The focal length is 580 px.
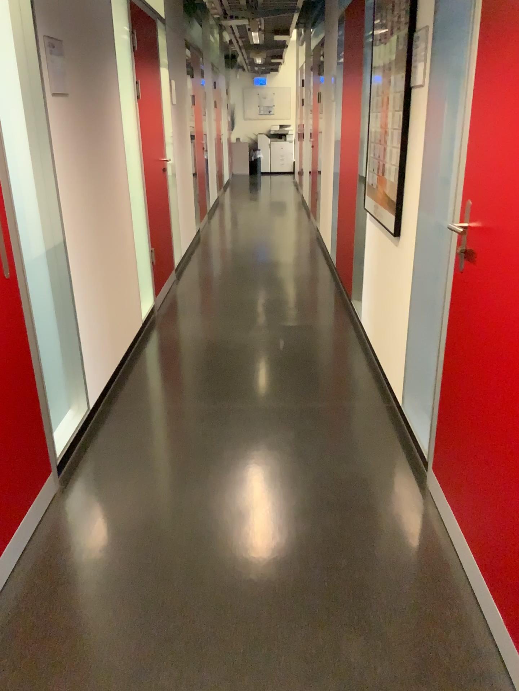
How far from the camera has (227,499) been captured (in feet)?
7.43

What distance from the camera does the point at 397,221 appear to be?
2.72 meters

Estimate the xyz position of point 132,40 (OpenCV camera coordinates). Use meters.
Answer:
(-0.82, -1.95, 3.77)

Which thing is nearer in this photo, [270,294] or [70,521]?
[70,521]

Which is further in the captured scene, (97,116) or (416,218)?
(97,116)

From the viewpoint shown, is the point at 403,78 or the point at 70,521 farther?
the point at 403,78

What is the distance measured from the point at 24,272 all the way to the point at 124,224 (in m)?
1.48

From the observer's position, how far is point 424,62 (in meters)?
2.37

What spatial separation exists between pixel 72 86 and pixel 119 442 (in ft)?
5.36

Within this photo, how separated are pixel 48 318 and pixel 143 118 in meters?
2.17

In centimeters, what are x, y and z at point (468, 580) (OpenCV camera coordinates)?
(63, 73, 172)

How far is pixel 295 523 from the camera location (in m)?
2.12

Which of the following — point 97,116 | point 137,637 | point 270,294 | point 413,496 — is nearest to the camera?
point 137,637

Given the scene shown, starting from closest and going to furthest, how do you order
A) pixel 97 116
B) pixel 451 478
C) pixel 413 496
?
pixel 451 478 → pixel 413 496 → pixel 97 116

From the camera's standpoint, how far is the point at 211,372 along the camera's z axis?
3.40 m

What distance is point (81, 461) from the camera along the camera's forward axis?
2539 mm

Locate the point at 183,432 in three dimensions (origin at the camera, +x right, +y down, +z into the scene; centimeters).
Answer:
(-36, 45, 277)

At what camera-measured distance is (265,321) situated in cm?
424

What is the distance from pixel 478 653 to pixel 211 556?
87 cm

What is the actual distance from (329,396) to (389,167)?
3.95 feet

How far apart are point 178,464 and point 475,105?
5.83 ft

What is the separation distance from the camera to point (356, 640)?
165cm

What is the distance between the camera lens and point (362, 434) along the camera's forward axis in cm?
271
